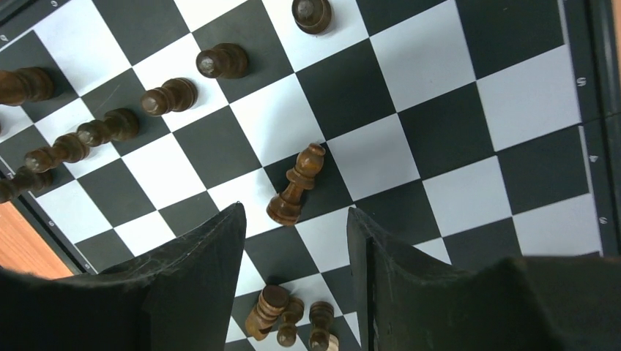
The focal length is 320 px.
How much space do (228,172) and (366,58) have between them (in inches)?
3.52

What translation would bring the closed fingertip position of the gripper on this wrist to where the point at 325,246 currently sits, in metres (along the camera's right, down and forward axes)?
(0.016, 0.023, 0.029)

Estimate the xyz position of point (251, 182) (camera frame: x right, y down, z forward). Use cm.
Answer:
(-3.0, 0.5, 16.7)

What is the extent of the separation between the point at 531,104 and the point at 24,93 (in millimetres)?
231

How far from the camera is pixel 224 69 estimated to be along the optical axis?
0.409 ft

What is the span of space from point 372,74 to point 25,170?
193mm

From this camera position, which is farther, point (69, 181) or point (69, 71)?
point (69, 181)

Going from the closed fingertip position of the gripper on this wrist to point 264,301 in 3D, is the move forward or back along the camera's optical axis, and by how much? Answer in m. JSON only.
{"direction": "forward", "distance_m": 0.031}

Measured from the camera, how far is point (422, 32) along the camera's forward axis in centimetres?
13.1

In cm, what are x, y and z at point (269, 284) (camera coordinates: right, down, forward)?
(-2.4, 6.9, 19.4)

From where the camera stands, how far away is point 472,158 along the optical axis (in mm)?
149

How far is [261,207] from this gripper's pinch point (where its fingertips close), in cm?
3.0

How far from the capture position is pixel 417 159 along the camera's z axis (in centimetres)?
15.2

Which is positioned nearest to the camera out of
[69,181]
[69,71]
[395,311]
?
[395,311]

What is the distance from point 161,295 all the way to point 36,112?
166 millimetres

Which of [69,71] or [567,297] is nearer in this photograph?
[567,297]

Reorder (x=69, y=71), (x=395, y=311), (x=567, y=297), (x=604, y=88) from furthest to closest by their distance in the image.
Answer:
(x=69, y=71)
(x=604, y=88)
(x=395, y=311)
(x=567, y=297)

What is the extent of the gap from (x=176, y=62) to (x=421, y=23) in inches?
4.36

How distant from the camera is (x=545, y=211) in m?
0.15

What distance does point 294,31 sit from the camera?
0.446 ft

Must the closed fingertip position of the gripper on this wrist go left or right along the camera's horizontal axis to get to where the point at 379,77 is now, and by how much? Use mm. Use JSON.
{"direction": "right", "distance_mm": 38}

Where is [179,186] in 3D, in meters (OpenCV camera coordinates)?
(-0.071, 0.007, 0.174)

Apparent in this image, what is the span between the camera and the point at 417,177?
15.6 cm

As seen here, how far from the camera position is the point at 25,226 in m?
0.23

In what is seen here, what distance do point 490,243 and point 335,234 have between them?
0.08 metres

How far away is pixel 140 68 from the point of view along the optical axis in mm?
150

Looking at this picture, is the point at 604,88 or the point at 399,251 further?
the point at 604,88
